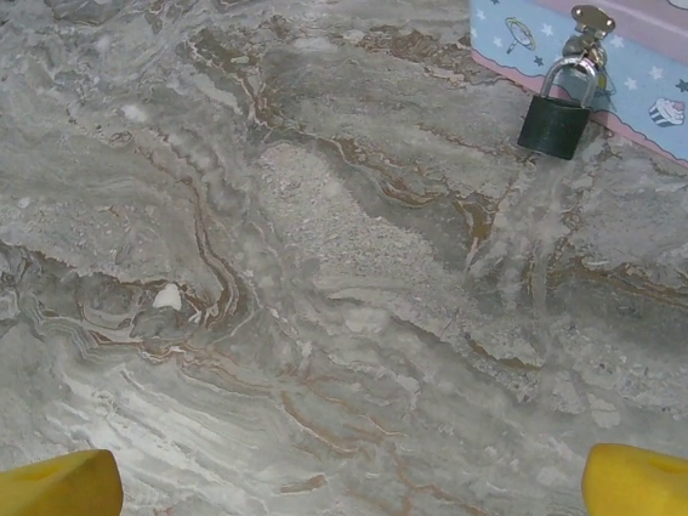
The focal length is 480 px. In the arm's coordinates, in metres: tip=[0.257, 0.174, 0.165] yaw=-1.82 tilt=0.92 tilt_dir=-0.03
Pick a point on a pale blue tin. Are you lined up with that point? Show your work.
Pale blue tin: pixel (649, 67)
Going straight down, the gripper lands at: (440, 495)
Error right in the picture ≈ 0.124 m
Error up in the picture ≈ 0.181 m
Picture right, in the arm's axes = (cos(yaw), sin(yaw)) = (cos(-1.82), sin(-1.82)) = (-0.247, -0.969)
Picture up, in the arm's axes = (-sin(yaw), cos(yaw)) = (0.969, -0.247)
Move = error right * picture right + error up * picture up = 0.124 * (-0.247, -0.969) + 0.181 * (0.969, -0.247) = (0.145, -0.165) m
Target = tip + move = (0.257, 0.174) + (0.145, -0.165) = (0.402, 0.009) m
Length of the move = sqrt(0.145^2 + (-0.165)^2) = 0.220 m
Lined up (within 0.02 m)? 0.220 >= 0.02, so no
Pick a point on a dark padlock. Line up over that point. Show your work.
Dark padlock: pixel (555, 122)
Going straight down, the gripper lands at: (440, 495)
Error right in the picture ≈ 0.084 m
Error up in the picture ≈ 0.183 m
Picture right, in the arm's axes = (cos(yaw), sin(yaw)) = (cos(-1.82), sin(-1.82)) = (-0.247, -0.969)
Picture up, in the arm's axes = (-sin(yaw), cos(yaw)) = (0.969, -0.247)
Move = error right * picture right + error up * picture up = 0.084 * (-0.247, -0.969) + 0.183 * (0.969, -0.247) = (0.157, -0.127) m
Target = tip + move = (0.257, 0.174) + (0.157, -0.127) = (0.414, 0.047) m
Length of the move = sqrt(0.157^2 + (-0.127)^2) = 0.202 m
Lined up already (within 0.02 m)? 0.202 >= 0.02, so no
